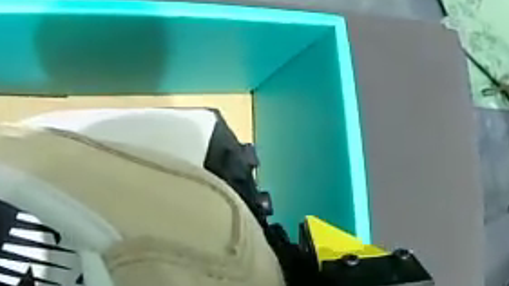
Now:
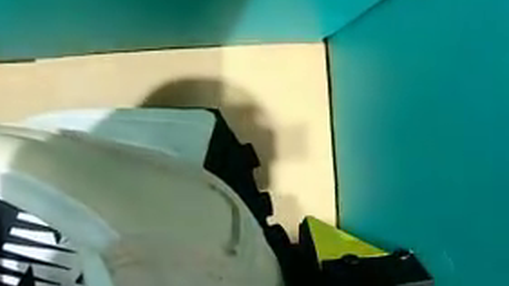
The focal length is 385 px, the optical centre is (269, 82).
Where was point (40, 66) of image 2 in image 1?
[69, 102]
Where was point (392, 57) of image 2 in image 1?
[281, 105]
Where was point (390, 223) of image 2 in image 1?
[282, 204]
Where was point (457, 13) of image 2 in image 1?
[306, 83]
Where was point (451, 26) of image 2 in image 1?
[304, 89]
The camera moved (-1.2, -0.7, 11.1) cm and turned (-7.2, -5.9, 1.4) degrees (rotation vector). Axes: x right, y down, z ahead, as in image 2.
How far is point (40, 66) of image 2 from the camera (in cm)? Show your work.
In image 1: (69, 102)
Lens distortion: too large to triangulate
Estimated depth ≈ 15.8 cm
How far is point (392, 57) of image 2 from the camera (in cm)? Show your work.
In image 1: (281, 105)
Lens distortion: small
Without the rotation = (281, 105) rotated by (7.2, 5.9, -1.4) degrees = (321, 56)
Shift in x = 321 − 392 = -71 px
Pixels from centre = 321 − 269 = 52 px
Depth = (focal length × move right − pixels from centre × move ahead) / shift = (385 × (-1.2) − 52 × 11.1) / (-71) = (-462 − 577.2) / (-71) = -1039.2 / (-71) = 14.6 cm
